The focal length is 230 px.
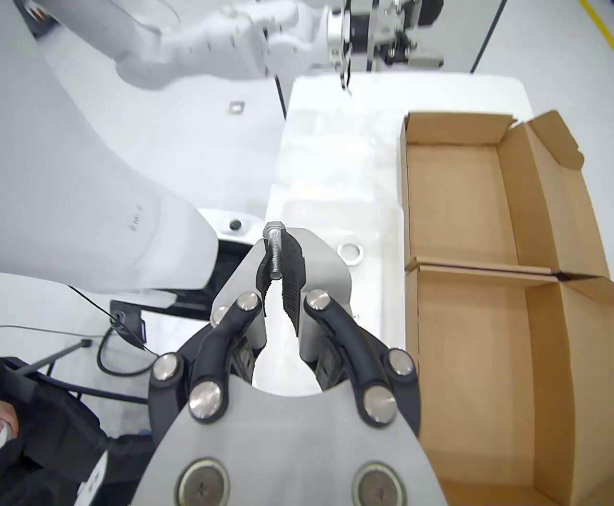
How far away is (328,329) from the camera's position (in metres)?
0.080

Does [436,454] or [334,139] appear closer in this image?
[436,454]

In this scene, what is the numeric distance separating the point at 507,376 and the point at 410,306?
184 mm

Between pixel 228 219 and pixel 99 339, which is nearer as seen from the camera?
pixel 228 219

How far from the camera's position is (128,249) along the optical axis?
12.90 inches

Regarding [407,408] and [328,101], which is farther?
[328,101]

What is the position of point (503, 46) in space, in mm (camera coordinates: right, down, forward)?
(1453, -1370, 1374)

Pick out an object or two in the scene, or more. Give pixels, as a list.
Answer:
- bolt (275, 251)

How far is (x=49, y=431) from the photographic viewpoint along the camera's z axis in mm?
622

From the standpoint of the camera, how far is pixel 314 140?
21.76 inches

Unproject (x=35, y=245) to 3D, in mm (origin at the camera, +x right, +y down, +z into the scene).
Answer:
(-275, 0, 234)

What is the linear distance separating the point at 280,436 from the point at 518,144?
2.048 feet

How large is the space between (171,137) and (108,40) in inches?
61.74

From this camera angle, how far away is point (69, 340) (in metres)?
1.256

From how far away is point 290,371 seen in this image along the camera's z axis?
396 mm

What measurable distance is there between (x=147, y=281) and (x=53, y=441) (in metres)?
0.753

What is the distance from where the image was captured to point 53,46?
99.93 inches

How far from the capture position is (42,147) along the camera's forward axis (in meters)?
0.213
